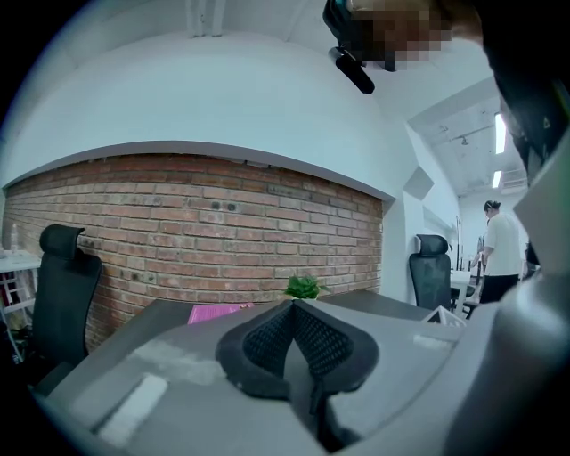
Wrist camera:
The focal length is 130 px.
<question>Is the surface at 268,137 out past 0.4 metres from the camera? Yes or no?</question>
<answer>Yes</answer>
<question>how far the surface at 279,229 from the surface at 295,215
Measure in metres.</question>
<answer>0.112 metres</answer>
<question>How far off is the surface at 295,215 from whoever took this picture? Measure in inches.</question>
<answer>26.4 inches</answer>
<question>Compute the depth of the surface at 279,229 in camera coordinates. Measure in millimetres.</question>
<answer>638 millimetres</answer>
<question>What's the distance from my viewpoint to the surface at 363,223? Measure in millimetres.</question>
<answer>834 millimetres</answer>
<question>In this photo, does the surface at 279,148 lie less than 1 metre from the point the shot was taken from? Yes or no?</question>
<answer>Yes</answer>
